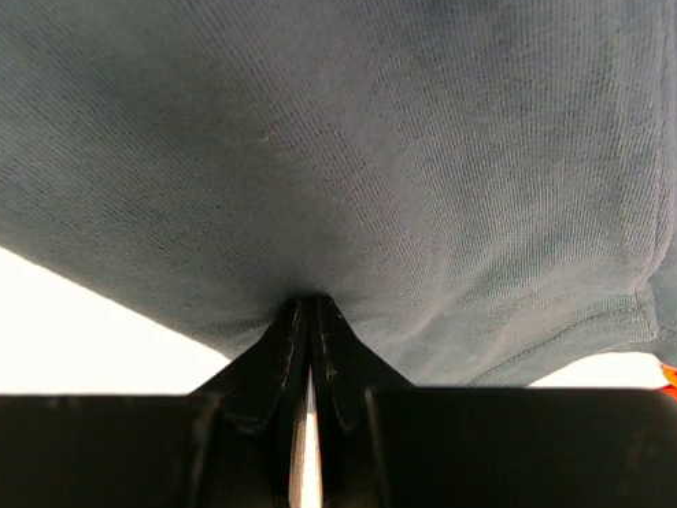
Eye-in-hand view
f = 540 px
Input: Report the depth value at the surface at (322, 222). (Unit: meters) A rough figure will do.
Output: 0.12 meters
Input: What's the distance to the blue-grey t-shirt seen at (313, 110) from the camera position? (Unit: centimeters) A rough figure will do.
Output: 10 centimeters
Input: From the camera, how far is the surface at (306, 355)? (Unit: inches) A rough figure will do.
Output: 4 inches
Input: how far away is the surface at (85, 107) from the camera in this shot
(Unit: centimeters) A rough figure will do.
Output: 9 centimeters
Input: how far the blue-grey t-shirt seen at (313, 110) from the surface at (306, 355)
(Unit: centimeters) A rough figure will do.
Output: 5 centimeters
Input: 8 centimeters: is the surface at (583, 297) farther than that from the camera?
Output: yes
